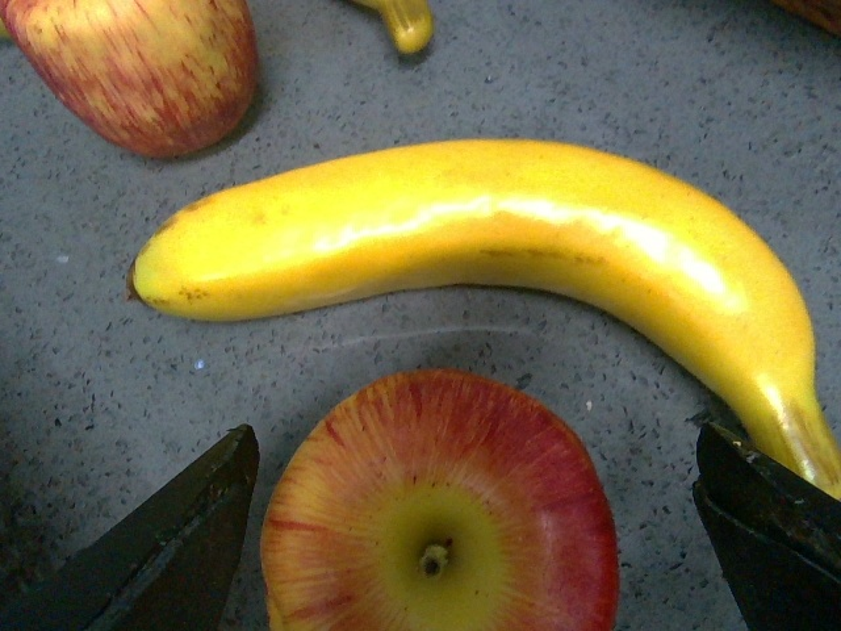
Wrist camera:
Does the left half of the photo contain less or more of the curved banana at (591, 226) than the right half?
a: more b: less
b
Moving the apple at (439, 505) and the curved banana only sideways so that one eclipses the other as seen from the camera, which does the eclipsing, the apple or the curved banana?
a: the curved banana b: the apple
b
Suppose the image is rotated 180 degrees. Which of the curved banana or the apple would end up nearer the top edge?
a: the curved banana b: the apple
b
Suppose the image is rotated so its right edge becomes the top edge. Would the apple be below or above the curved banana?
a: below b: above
a
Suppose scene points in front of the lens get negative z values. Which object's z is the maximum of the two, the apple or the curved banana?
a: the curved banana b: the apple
b
